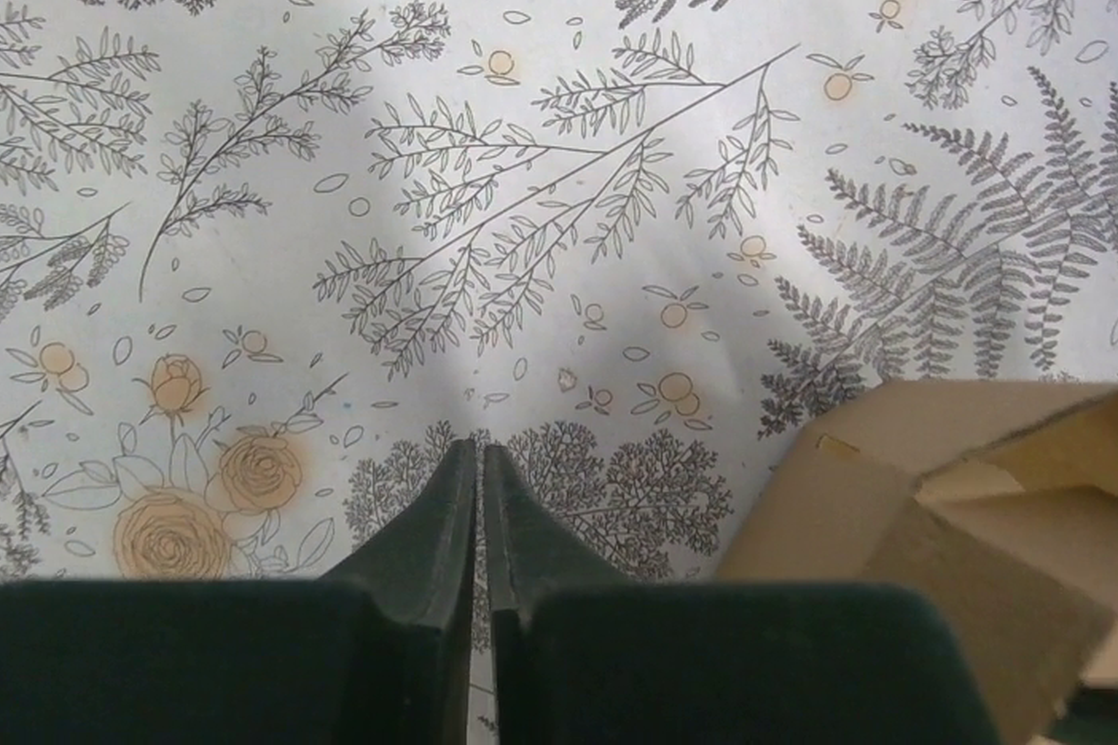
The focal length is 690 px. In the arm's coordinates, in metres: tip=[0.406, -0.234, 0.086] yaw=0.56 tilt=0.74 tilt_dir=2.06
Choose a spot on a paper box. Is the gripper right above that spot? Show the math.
Paper box: at (970, 491)
Going straight down, the gripper lands at: (472, 395)
Error right in the image ≈ 0.113 m
Error up in the image ≈ -0.010 m
Image right, in the arm's axes = (cos(yaw), sin(yaw)) = (cos(0.56), sin(0.56)) = (0.847, 0.531)
Image up, in the arm's axes = (-sin(yaw), cos(yaw)) = (-0.531, 0.847)
Move = error right × image right + error up × image up = 0.113 × (0.847, 0.531) + (-0.010) × (-0.531, 0.847) = (0.101, 0.052) m
Goal = tip + move = (0.406, -0.234) + (0.101, 0.052) = (0.507, -0.182) m
Length of the move = √(0.101² + 0.052²) = 0.114 m
Lined up (within 0.02 m)? 0.114 ≥ 0.02, so no
